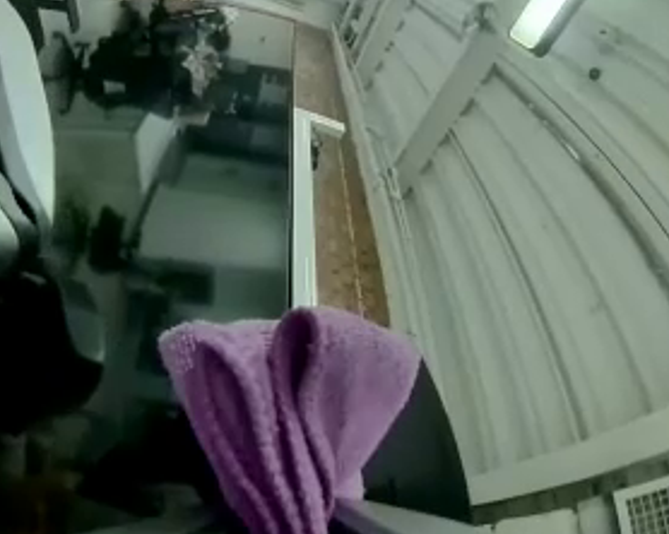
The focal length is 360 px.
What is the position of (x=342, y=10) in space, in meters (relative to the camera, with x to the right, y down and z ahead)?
(0.185, -3.602, 4.711)

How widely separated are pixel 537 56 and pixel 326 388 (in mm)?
1517

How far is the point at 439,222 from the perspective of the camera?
84.78 inches

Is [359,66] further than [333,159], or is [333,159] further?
[359,66]

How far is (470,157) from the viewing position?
6.634ft

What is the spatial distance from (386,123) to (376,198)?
54.20 inches

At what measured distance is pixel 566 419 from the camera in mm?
1089

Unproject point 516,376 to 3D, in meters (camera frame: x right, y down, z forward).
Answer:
(0.737, 0.418, 1.354)

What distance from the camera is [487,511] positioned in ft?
3.449

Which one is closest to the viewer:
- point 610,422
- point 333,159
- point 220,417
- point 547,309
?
point 220,417

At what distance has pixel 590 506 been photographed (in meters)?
0.697

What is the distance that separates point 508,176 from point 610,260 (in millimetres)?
711

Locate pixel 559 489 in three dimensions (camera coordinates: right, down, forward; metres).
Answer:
(0.671, 0.612, 0.855)

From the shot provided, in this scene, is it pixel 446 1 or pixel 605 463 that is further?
pixel 446 1

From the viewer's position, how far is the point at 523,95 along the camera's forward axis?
170.9 cm

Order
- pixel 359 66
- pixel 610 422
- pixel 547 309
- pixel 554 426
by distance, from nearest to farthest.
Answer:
pixel 610 422
pixel 554 426
pixel 547 309
pixel 359 66

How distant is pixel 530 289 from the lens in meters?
1.423

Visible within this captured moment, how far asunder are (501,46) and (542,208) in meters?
1.048

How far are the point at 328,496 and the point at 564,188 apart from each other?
1.649 metres

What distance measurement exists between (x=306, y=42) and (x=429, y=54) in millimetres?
1987

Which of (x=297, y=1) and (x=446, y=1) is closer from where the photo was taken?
(x=446, y=1)

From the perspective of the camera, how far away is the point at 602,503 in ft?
2.214

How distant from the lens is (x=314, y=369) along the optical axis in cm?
9.2
